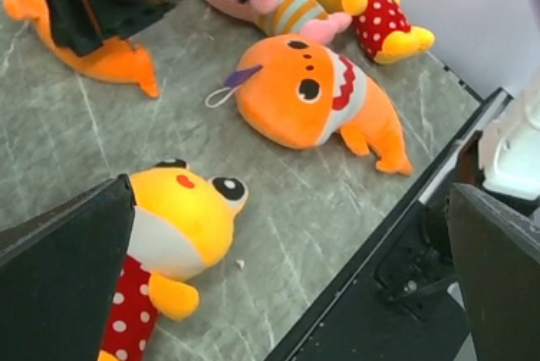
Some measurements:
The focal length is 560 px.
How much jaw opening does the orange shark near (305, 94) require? approx. 89 millimetres
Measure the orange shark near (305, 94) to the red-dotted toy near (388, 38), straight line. approx. 206 millimetres
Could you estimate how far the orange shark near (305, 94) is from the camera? approx. 526 millimetres
